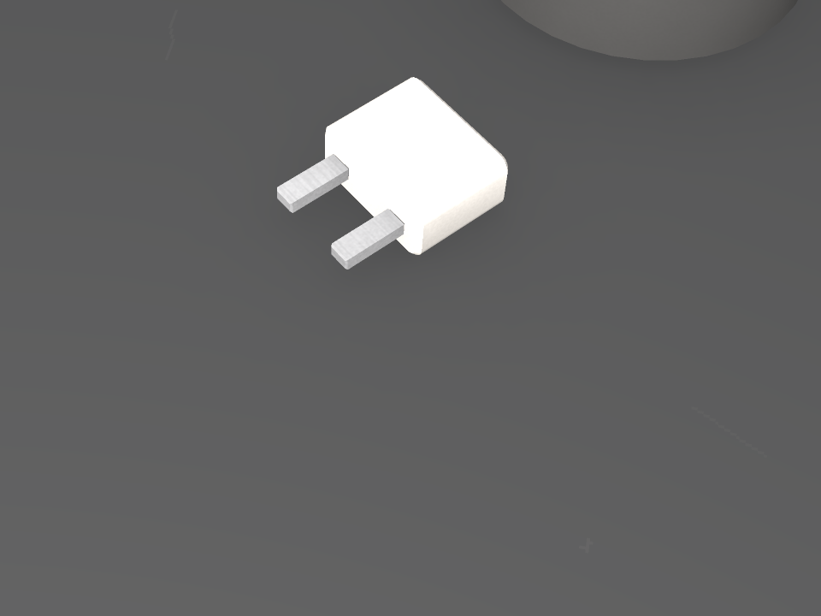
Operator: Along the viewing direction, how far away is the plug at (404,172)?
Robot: 376 millimeters
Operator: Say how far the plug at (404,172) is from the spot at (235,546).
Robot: 101 millimeters
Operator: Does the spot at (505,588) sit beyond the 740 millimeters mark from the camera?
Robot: Nope
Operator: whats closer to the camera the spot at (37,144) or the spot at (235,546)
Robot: The spot at (235,546)
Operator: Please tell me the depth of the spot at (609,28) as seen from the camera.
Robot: 412 millimeters
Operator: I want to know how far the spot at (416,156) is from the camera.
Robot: 379 millimeters
